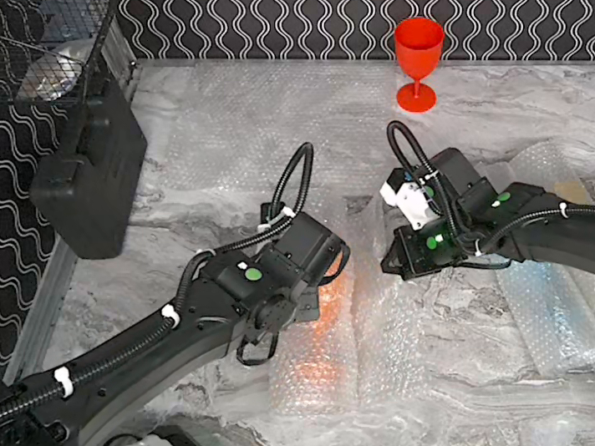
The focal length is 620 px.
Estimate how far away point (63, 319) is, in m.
0.909
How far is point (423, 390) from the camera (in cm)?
79.5
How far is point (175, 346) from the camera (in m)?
0.511
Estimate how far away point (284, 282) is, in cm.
64.3
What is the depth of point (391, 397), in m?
0.801
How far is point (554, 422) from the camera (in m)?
0.824
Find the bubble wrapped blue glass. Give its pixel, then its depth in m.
(571, 321), 0.817 m
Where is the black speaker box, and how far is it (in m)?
(88, 184), 0.836 m
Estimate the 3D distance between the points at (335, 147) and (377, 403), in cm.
44.6
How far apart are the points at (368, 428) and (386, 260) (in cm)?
21.8
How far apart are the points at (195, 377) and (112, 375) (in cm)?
42.7
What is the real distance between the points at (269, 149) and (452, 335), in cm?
44.4
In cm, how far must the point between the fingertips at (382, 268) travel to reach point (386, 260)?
2.4
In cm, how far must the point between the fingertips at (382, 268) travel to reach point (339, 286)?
6.6
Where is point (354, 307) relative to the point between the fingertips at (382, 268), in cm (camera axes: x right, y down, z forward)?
-3.9, 5.4, -0.6
